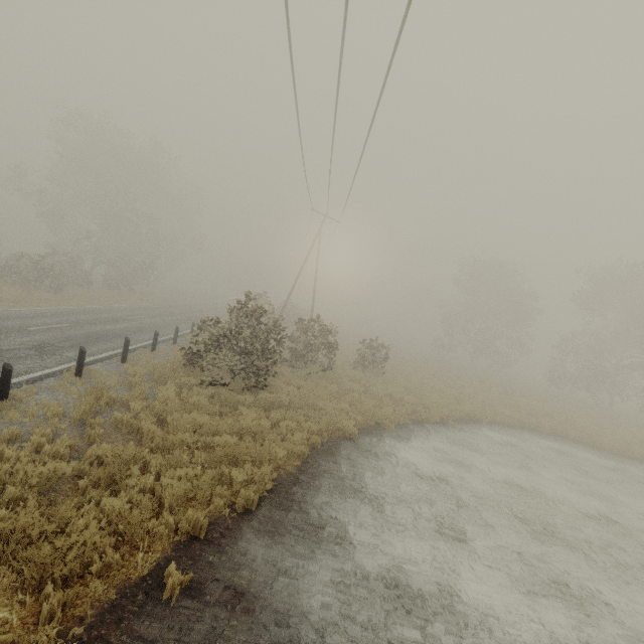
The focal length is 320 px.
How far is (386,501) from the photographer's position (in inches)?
316

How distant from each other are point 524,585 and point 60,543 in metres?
8.13

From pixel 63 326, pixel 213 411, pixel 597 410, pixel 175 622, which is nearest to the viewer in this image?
pixel 175 622

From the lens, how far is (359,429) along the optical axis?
12195 millimetres

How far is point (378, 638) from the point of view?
4.62 metres

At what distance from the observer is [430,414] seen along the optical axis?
49.7 ft

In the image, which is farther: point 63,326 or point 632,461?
point 632,461

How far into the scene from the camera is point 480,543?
7344 mm

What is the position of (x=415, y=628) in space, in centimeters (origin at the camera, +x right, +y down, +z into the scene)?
(142, 467, 491)

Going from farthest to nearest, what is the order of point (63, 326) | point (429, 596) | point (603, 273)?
point (603, 273), point (63, 326), point (429, 596)

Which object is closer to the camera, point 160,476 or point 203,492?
point 203,492

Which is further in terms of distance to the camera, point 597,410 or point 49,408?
point 597,410

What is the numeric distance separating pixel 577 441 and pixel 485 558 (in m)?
15.7

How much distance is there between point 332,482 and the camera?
323 inches

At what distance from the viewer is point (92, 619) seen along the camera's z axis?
12.8ft

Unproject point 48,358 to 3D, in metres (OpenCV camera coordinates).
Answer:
(-9.19, 1.24, 10.83)

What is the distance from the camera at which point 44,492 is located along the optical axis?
5496mm

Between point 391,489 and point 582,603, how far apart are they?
4.11 m

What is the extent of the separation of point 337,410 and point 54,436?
8760mm

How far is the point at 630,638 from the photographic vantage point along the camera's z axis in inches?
226
